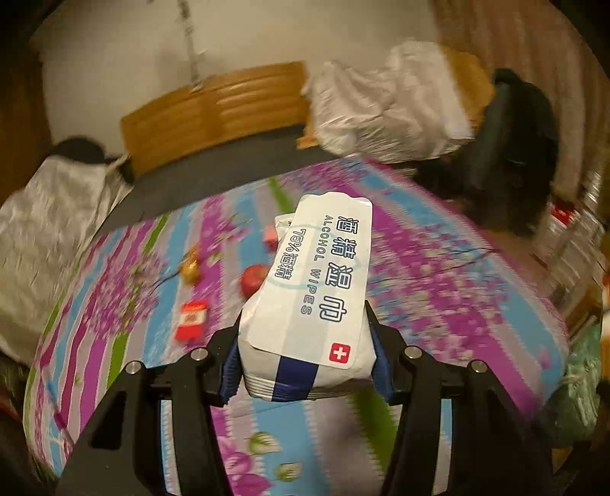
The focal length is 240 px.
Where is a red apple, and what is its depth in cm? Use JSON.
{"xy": [252, 277], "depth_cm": 40.6}
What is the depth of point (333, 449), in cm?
21.4
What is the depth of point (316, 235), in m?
0.12
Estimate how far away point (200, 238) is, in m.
0.63
